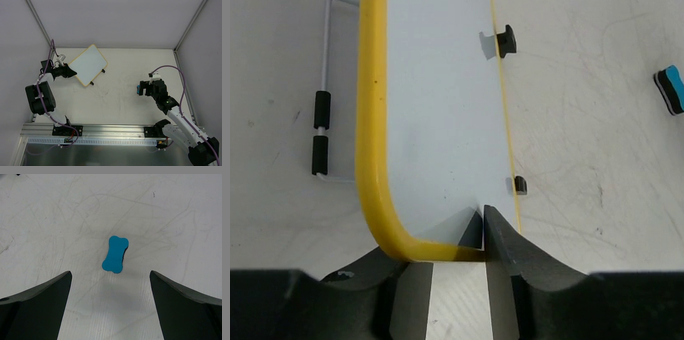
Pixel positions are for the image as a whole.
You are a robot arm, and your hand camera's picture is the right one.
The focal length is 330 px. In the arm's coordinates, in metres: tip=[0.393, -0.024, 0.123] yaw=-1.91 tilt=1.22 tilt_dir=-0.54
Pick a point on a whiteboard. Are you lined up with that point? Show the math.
Whiteboard: pixel (436, 96)
Spot straight below the gripper: (459, 213)
Gap right in the picture ≈ -0.026 m
Gap up in the picture ≈ 0.038 m
Picture right, in the arm's axes = (cos(yaw), sin(yaw)) = (cos(-1.91), sin(-1.91)) = (-0.333, -0.943)
Picture up, in the arm's axes = (-sin(yaw), cos(yaw)) = (0.943, -0.333)
Move = gap right × picture right + gap up × picture up = -0.026 × (-0.333, -0.943) + 0.038 × (0.943, -0.333) = (0.044, 0.012) m
Goal = tip + move = (0.393, -0.024) + (0.044, 0.012) = (0.437, -0.012) m
Distance to move = √(0.044² + 0.012²) = 0.046 m
Lined up (within 0.02 m)? 0.046 ≥ 0.02, so no
